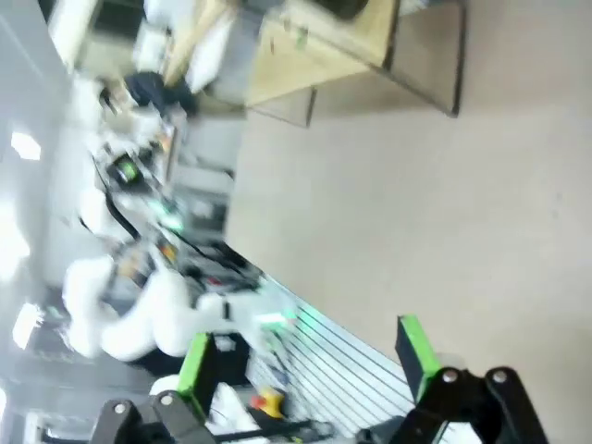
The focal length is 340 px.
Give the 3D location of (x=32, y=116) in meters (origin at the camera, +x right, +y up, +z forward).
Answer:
(-3.243, 1.387, 2.996)

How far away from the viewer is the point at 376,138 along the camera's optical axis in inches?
22.14

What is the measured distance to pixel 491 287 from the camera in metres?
0.362

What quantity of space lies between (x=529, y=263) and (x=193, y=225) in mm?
2170

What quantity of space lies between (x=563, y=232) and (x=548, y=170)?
0.075m

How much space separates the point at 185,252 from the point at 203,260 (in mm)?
214

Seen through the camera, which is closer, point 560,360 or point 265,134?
point 560,360

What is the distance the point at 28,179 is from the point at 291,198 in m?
4.259

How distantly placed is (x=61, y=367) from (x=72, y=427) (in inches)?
32.90

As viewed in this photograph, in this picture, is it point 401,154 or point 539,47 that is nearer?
point 539,47

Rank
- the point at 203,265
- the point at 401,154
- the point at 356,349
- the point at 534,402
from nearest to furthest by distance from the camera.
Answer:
the point at 534,402 → the point at 401,154 → the point at 356,349 → the point at 203,265

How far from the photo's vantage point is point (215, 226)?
2.543 metres

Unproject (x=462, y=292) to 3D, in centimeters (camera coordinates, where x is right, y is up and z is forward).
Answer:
(22.0, -8.4, 39.8)

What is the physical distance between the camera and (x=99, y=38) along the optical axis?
154.47 inches

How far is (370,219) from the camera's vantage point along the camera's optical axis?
562 millimetres

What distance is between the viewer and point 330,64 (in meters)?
0.414

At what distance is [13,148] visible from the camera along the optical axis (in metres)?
2.610

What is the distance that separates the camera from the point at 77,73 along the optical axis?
3.952 metres

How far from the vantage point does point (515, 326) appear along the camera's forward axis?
1.069 ft

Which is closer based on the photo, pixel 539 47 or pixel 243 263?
pixel 539 47

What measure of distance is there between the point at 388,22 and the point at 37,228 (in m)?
5.255

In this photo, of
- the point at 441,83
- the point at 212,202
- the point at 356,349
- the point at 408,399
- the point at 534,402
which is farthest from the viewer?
the point at 212,202

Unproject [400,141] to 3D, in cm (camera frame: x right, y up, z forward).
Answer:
(16.9, 14.2, 51.4)
